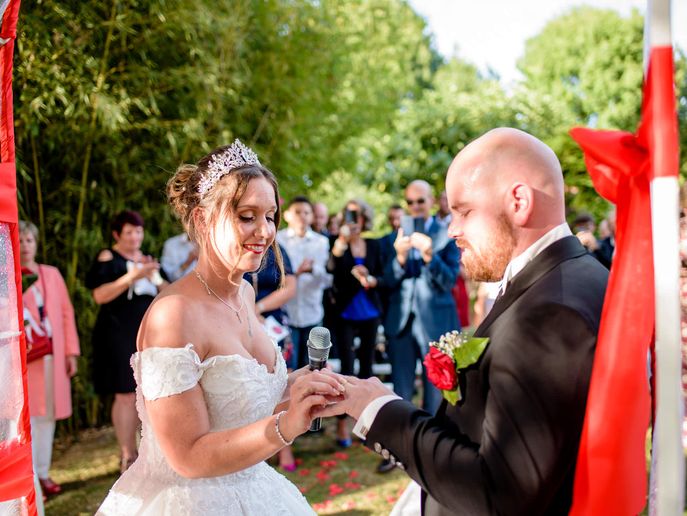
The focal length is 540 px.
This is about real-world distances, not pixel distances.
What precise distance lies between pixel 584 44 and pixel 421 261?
21178 millimetres

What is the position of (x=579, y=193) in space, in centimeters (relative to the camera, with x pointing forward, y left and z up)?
(1052, -467, 127)

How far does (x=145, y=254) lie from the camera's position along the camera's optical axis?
604 cm

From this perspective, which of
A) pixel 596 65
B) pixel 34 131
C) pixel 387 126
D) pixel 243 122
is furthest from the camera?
pixel 596 65

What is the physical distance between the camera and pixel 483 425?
1.35m

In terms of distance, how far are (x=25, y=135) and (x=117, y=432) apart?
2.79 m

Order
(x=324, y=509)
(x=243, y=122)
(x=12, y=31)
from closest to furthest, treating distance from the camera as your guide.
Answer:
(x=12, y=31)
(x=324, y=509)
(x=243, y=122)

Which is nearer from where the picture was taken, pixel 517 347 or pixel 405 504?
pixel 517 347

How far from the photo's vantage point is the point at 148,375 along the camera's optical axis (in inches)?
66.3

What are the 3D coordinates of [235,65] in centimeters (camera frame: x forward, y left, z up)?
(606, 121, 217)

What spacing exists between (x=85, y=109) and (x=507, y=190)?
481cm

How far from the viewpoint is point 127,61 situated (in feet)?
17.8

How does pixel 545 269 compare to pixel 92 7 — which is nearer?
pixel 545 269

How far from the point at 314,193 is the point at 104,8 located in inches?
198

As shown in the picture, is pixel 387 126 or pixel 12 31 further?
pixel 387 126

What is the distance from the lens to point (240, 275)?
205 centimetres

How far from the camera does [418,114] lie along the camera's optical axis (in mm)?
11053

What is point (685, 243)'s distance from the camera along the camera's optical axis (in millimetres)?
4766

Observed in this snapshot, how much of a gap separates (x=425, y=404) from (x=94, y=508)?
278 cm

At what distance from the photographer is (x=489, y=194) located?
4.91ft

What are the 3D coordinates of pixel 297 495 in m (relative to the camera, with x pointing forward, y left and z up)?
(2.11, 0.18, -0.93)

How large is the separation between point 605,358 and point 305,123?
6.35 m

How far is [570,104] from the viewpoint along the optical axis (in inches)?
771
